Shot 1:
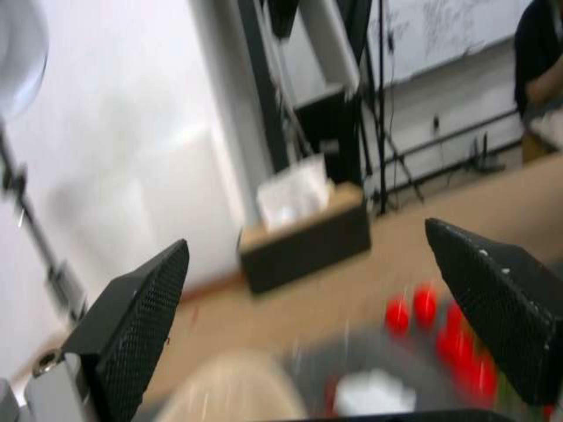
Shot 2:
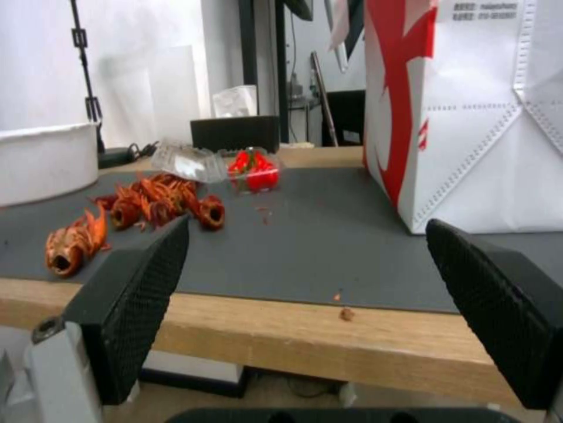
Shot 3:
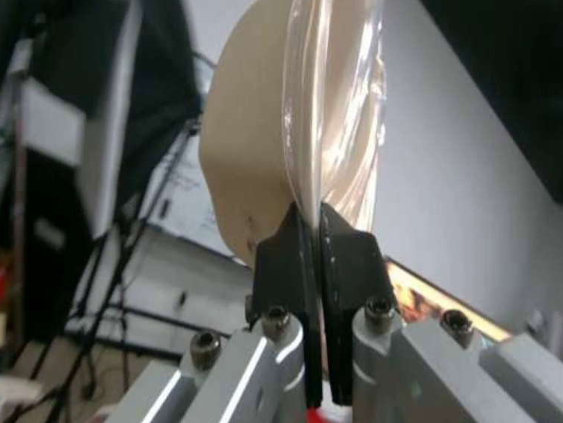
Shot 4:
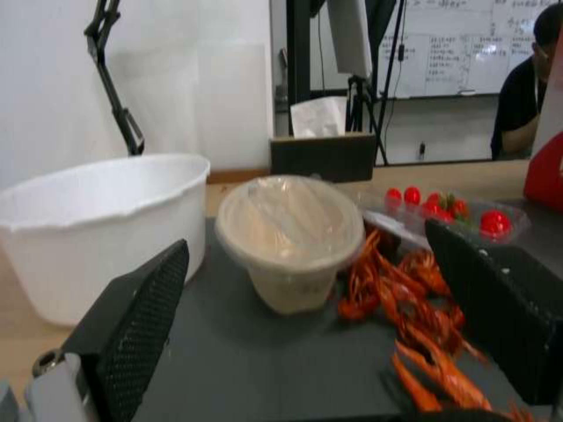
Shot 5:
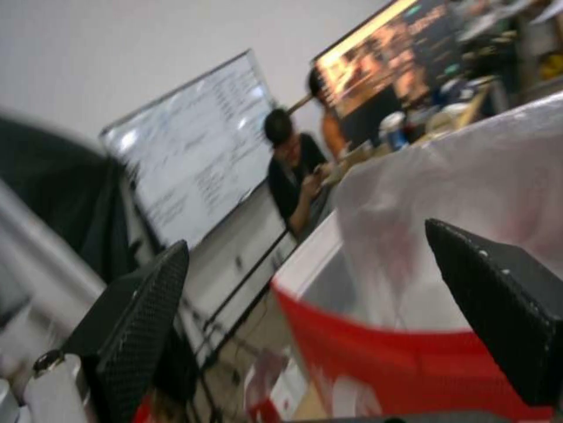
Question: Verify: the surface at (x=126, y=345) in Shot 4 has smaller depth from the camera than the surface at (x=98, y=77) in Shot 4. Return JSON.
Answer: {"answer": true}

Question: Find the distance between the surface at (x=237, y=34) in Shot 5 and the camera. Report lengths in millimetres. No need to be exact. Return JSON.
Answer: {"answer_mm": 2684}

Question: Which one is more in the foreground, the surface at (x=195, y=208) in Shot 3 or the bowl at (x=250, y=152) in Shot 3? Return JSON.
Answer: {"answer": "bowl at (x=250, y=152) in Shot 3"}

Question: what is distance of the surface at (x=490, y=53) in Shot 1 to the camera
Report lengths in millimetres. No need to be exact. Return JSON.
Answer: {"answer_mm": 2282}

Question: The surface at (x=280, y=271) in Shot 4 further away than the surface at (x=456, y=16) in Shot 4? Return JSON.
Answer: {"answer": false}

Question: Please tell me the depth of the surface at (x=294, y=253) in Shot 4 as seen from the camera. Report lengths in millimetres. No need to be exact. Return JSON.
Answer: {"answer_mm": 232}

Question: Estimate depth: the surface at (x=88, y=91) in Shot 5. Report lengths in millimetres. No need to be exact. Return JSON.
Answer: {"answer_mm": 1978}

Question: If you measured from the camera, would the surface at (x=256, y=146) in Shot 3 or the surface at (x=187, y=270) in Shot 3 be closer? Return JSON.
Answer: {"answer": "surface at (x=256, y=146) in Shot 3"}

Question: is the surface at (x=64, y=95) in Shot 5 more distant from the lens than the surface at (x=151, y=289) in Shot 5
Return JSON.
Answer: {"answer": true}

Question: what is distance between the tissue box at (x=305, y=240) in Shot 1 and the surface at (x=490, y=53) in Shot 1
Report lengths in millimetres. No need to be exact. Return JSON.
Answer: {"answer_mm": 2619}

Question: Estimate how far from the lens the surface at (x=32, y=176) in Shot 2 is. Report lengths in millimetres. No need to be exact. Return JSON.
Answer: {"answer_mm": 484}

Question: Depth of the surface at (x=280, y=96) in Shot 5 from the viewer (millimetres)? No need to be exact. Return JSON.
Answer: {"answer_mm": 2883}

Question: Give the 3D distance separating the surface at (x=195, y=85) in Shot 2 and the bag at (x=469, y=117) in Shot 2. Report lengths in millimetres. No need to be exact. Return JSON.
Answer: {"answer_mm": 725}

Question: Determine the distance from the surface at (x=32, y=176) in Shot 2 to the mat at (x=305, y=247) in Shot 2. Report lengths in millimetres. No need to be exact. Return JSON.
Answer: {"answer_mm": 498}

